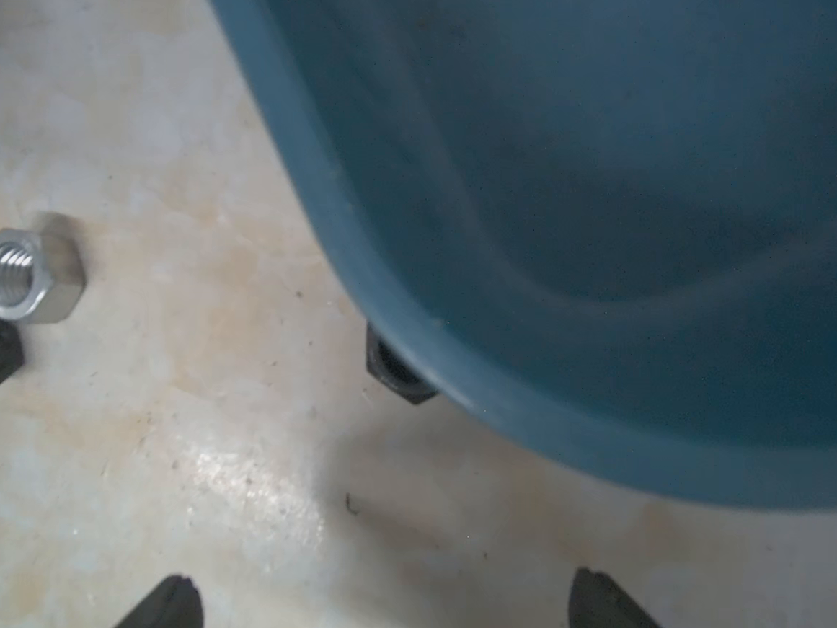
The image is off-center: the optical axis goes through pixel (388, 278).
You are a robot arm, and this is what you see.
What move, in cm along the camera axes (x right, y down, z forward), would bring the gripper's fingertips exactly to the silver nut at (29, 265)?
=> (-10.1, -6.2, 4.1)
